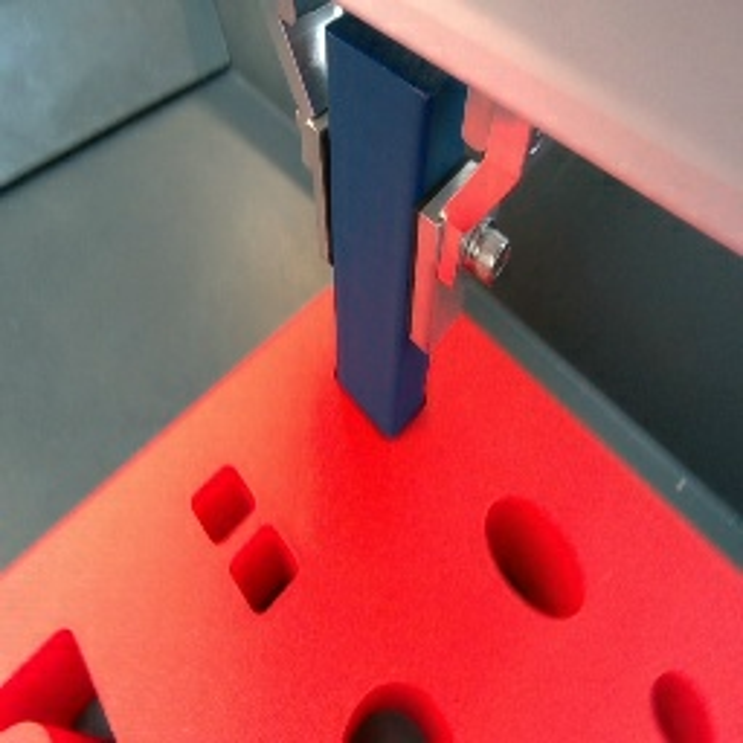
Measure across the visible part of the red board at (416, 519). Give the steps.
True size ≈ 22.0 cm
Edges: (68, 519), (680, 519)
Size in pixels = 680 - 68 = 612 px
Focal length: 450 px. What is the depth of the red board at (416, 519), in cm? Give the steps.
Depth = focal length × true size / size in pixels = 450 × 22.0 / 612 = 16.2 cm
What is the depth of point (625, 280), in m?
0.221
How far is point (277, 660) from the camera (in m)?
0.140
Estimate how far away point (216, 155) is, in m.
0.334
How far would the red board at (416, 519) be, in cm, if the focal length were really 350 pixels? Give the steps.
Depth = focal length × true size / size in pixels = 350 × 22.0 / 612 = 12.6 cm
